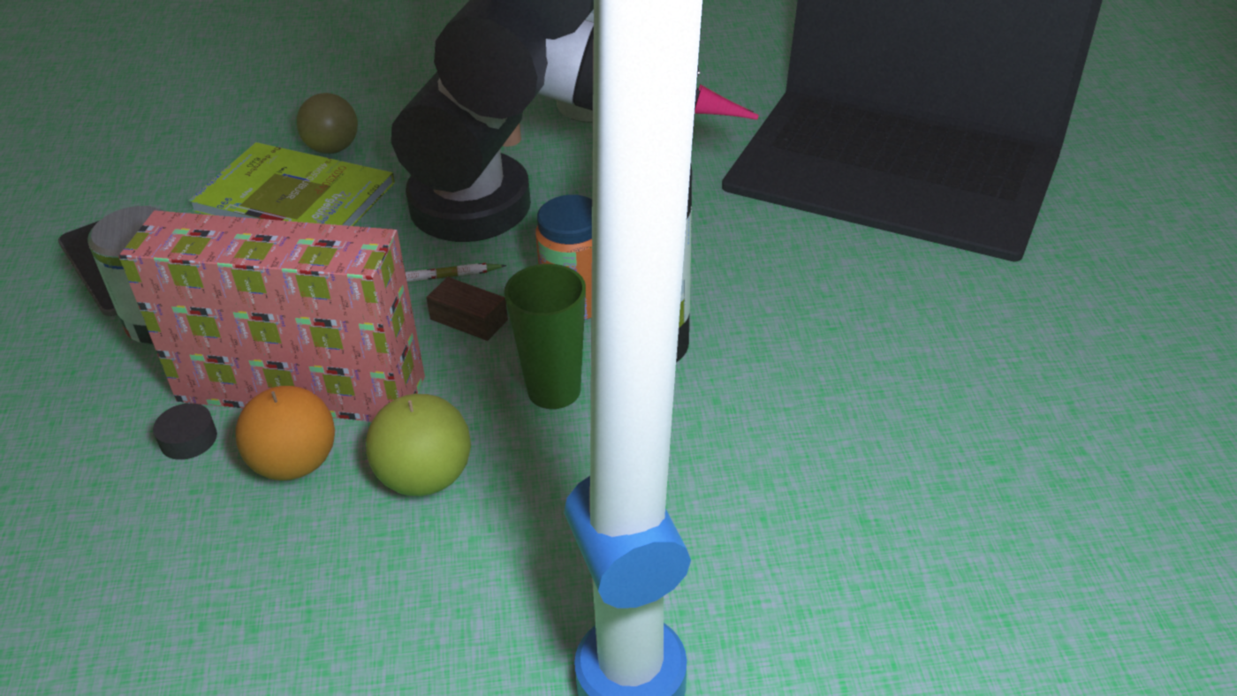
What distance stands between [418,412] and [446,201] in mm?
342

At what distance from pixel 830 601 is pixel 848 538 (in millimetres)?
62

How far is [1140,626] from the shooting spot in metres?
0.827

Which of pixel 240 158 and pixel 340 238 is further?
pixel 240 158

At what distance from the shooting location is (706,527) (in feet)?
2.966

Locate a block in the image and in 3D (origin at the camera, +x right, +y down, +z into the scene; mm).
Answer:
(467,308), at (-137, -36, 1061)

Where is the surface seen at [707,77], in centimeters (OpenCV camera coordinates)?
(10.8, -33.0, 142.0)

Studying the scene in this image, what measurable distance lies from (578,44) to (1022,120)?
540mm

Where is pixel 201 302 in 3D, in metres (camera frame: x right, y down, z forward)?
(-0.334, -0.036, 0.935)

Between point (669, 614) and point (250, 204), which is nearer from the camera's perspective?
point (669, 614)

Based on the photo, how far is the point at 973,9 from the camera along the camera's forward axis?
1.233m

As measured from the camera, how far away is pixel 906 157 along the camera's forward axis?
1.254 metres

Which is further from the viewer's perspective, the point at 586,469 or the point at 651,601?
the point at 586,469

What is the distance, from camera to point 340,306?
0.912m

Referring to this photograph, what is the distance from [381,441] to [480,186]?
1.205 ft

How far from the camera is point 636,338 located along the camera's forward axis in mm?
563

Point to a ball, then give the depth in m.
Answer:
(327,123), 1.269 m

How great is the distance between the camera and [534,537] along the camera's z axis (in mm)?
902

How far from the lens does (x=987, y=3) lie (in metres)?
1.224
